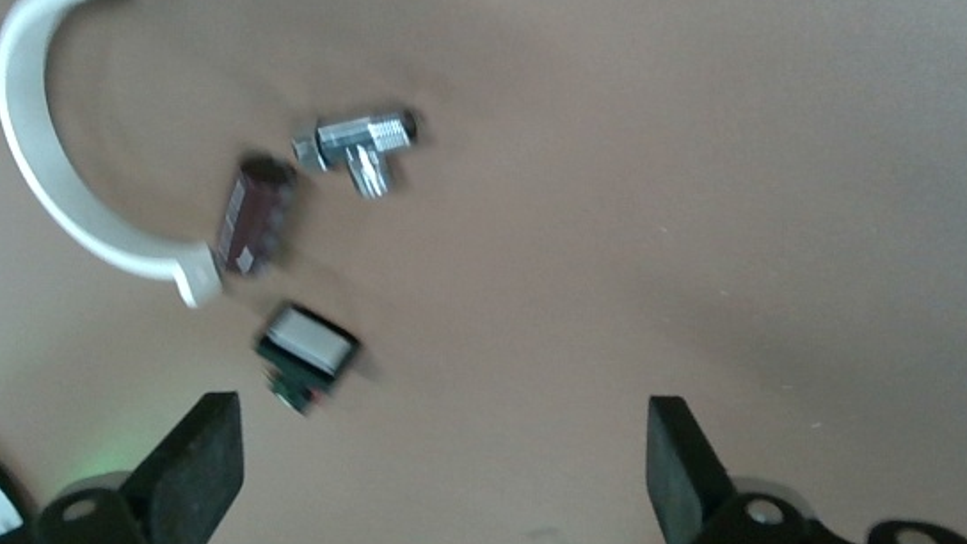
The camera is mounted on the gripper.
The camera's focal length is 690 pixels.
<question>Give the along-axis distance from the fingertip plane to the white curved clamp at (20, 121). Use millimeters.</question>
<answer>That'd be 219 mm.</answer>
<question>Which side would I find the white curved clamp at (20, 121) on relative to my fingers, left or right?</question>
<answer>Pretty sure it's left.</answer>
